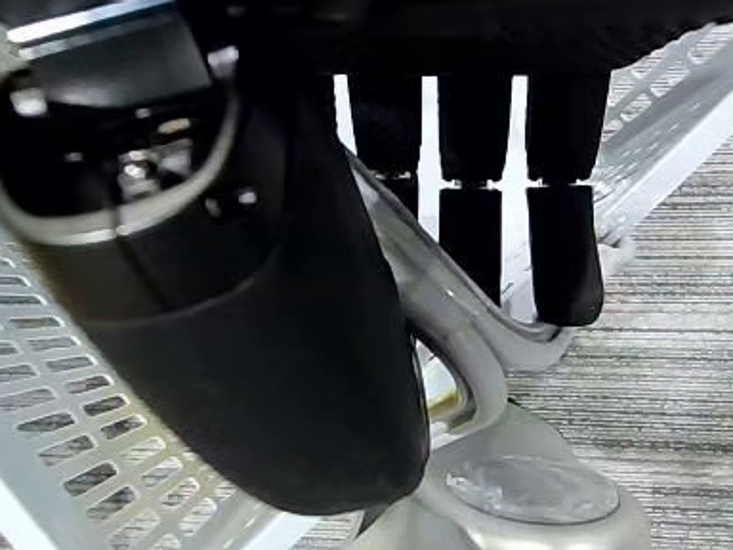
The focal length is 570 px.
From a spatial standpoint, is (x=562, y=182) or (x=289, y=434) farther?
(x=562, y=182)

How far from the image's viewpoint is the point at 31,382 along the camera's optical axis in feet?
0.99

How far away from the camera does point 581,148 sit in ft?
0.44

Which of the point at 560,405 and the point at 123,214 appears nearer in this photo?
the point at 123,214

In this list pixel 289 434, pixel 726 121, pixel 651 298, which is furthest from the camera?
pixel 651 298

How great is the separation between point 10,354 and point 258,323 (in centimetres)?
28.9

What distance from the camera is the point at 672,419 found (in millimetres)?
500

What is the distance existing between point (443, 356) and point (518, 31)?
0.06m

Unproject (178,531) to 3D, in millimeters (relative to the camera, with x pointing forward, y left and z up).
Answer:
(280, 84, -116)

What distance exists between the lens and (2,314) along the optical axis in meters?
0.32

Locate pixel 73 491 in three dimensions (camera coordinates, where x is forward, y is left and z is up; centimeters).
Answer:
(27.0, 12.4, -9.3)

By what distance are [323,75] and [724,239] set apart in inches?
21.44

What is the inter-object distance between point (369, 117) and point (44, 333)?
10.57 inches

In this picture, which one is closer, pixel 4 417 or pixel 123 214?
pixel 123 214

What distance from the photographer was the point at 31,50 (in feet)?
0.20

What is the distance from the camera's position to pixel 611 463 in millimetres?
510

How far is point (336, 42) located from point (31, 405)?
0.29 m

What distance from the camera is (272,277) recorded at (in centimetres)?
6.4

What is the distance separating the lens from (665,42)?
69 millimetres

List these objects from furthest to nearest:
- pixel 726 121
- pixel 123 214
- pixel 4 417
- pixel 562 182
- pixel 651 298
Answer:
pixel 651 298 → pixel 4 417 → pixel 726 121 → pixel 562 182 → pixel 123 214

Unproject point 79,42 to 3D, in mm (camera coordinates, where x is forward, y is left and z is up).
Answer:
(59, 27, 22)

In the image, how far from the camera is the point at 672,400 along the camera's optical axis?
1.643 ft

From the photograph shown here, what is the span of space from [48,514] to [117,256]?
0.790ft
